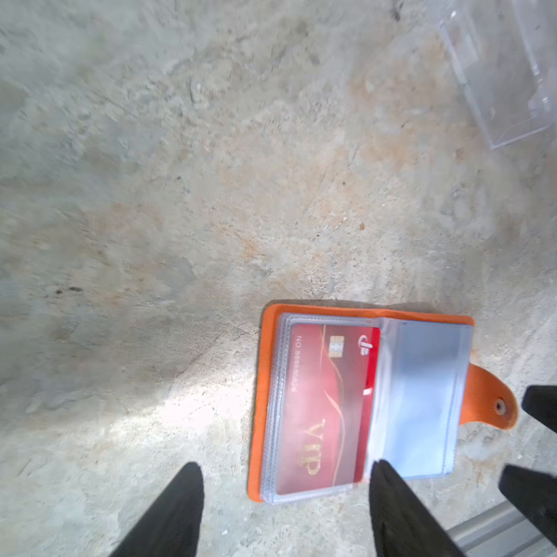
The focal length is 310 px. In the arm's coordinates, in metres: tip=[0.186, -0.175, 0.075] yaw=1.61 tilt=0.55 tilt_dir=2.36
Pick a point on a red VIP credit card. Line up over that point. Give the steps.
Red VIP credit card: at (328, 403)
Where the gripper would land: (224, 392)
Gap right in the image ≈ 0.053 m
Gap up in the image ≈ -0.010 m
Image right, in the arm's axes = (cos(yaw), sin(yaw)) = (cos(1.61), sin(1.61)) = (-0.039, 0.999)
Image up, in the arm's axes = (-sin(yaw), cos(yaw)) = (-0.999, -0.039)
Move = gap right · image right + gap up · image up = 0.053 · (-0.039, 0.999) + (-0.010) · (-0.999, -0.039) = (0.008, 0.053) m
New position = tip + move = (0.186, -0.175) + (0.008, 0.053) = (0.194, -0.122) m
Distance to move = √(0.008² + 0.053²) = 0.054 m
Lined up to begin with (within 0.02 m)? 0.054 ≥ 0.02, so no
